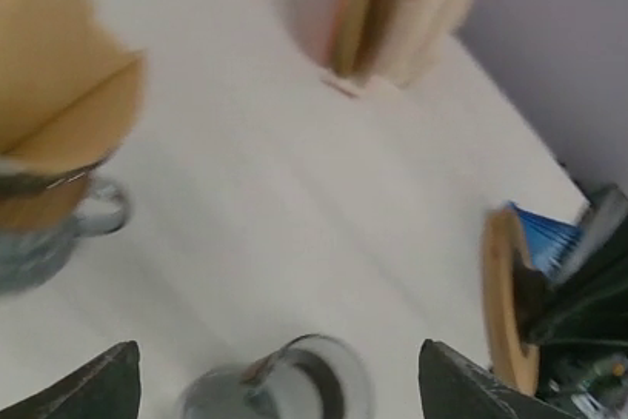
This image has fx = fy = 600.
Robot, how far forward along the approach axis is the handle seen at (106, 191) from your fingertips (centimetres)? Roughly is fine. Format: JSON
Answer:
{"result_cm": 28}
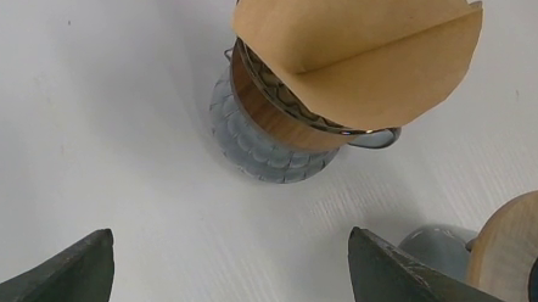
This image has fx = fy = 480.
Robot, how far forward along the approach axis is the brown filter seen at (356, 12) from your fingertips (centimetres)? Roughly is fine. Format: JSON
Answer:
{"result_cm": 15}
